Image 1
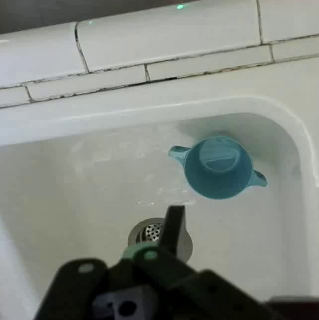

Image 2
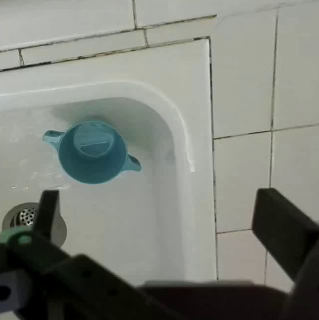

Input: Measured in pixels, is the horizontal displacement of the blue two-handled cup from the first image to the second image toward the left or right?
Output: left
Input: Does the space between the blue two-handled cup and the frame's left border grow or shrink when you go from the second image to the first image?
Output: grow
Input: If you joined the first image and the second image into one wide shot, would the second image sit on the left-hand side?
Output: no
